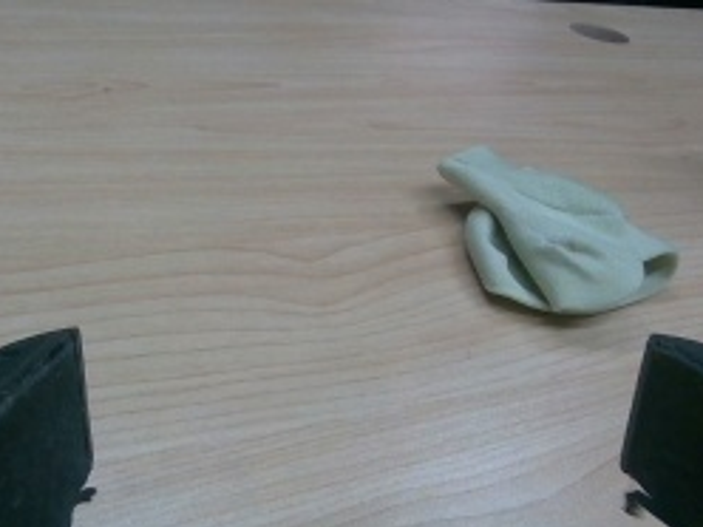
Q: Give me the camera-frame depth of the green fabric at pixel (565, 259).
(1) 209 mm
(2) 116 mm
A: 1
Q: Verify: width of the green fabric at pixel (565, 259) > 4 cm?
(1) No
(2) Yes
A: 2
